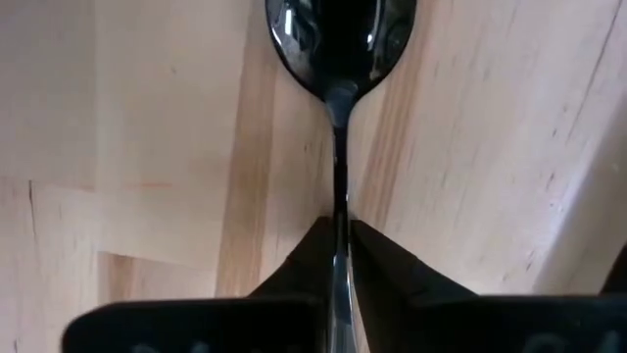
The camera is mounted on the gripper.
Input: Quick check: how far is the point at [564, 266] from the point at [596, 270], in centimetres? Format: JSON
Output: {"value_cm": 1.1}
Input: Are the camera and the point at [493, 70] more than 17cm apart? Format: JSON
Output: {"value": false}
Input: Work out how far the black spoon @ [339, 59] is from the point at [535, 105]. In centimetres, please. Format: JSON
Output: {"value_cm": 5.9}
Input: closest to cam between the point at [145, 237] and the black spoon @ [339, 59]? Format: JSON
Output: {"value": "black spoon @ [339, 59]"}
Input: The point at [168, 261] from the point at [405, 188], distance, in centimetres? Format: JSON
Output: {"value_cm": 8.1}
Input: In this picture, how far from the camera is the point at [168, 261], in centimetres? Format: JSON
Output: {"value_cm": 10.6}
Input: Determine whether the point at [535, 105] is positioned at a distance of less than 16cm from the camera. Format: JSON
Output: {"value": true}
Input: Estimate the distance between the camera and the point at [405, 188]. In centimetres, please. Format: JSON
Output: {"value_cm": 9.9}
